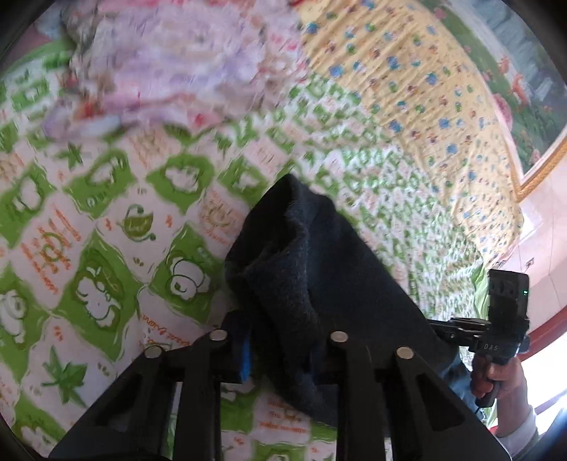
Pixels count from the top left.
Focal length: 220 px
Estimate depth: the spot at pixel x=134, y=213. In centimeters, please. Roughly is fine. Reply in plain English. Close to 10 centimeters.
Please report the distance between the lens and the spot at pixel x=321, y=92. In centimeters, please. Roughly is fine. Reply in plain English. Around 37 centimeters.
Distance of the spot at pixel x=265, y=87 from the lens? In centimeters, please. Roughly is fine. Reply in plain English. Approximately 29 centimeters.
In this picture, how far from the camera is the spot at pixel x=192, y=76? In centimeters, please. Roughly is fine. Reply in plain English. I'd say 16 centimeters.
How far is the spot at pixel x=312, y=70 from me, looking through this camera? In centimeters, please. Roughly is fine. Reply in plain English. Somewhere near 38 centimeters.
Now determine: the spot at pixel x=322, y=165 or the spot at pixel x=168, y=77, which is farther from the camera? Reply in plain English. My answer is the spot at pixel x=322, y=165.
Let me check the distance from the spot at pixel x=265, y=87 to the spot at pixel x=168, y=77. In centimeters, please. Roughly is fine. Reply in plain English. I get 20 centimeters.
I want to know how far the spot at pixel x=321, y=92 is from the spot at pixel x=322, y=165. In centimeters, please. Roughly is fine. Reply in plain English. Estimated: 23 centimeters.
